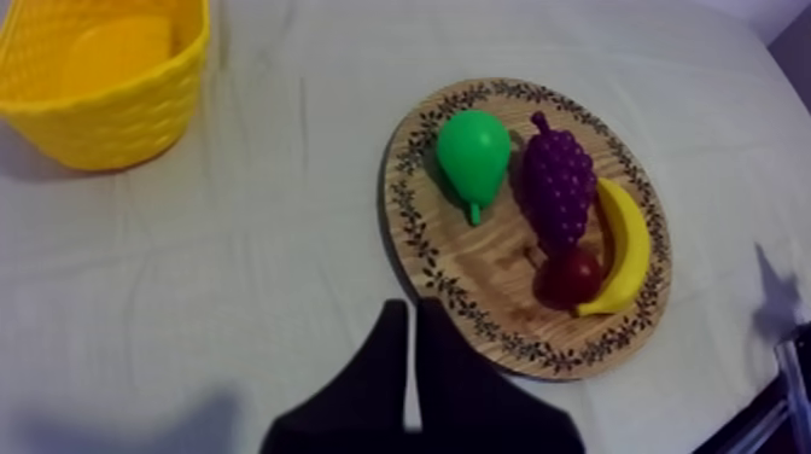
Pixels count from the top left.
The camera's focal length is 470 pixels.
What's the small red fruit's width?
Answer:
6.2 cm
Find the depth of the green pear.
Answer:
40.1 cm
